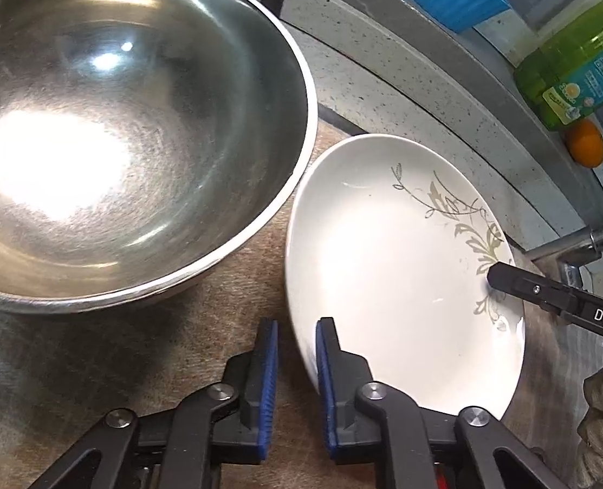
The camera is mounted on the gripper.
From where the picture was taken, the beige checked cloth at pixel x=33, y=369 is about 9 cm away.
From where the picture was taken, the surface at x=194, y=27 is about 11 cm away.
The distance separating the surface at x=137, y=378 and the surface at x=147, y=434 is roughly 5 cm.
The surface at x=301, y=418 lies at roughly 13 cm from the camera.
